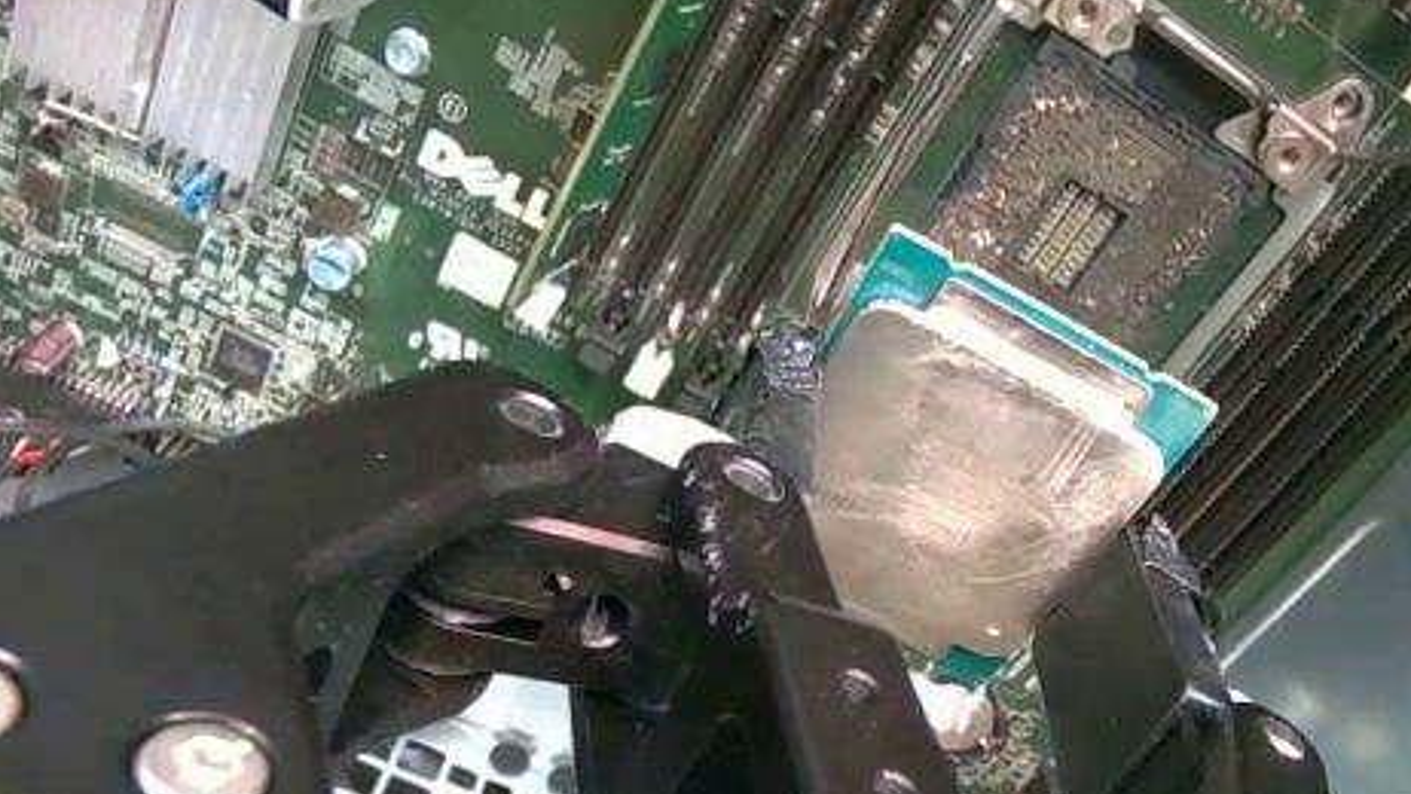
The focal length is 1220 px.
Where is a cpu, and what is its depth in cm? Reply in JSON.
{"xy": [975, 450], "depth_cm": 14.2}
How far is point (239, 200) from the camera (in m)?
0.233
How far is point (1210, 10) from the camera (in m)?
0.210
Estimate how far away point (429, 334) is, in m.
0.249
